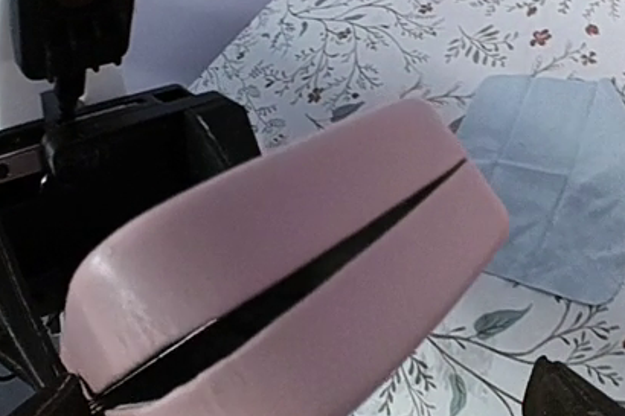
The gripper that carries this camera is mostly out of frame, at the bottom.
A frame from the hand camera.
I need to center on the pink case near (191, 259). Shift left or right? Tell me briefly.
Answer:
Left!
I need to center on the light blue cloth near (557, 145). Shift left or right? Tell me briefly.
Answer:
Right!
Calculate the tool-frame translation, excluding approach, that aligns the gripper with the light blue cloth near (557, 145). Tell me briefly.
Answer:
You'd move 14.9 cm right and 3.7 cm down.
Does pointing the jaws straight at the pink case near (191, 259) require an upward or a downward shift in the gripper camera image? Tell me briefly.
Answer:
Up in the wrist-cam view.
